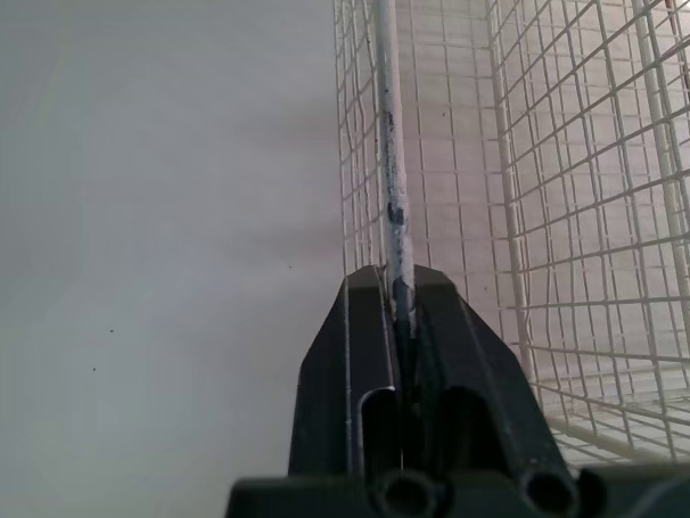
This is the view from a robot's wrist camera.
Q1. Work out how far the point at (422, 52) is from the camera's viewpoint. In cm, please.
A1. Looks like 19.6 cm.

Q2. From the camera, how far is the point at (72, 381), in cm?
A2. The point at (72, 381) sits about 15.8 cm away.

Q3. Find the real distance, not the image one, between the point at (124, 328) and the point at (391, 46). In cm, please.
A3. I get 14.0 cm.

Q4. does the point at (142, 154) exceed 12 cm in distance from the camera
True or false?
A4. true

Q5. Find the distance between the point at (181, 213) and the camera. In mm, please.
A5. Close to 171 mm.

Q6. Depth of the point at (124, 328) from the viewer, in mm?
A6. Depth: 163 mm.

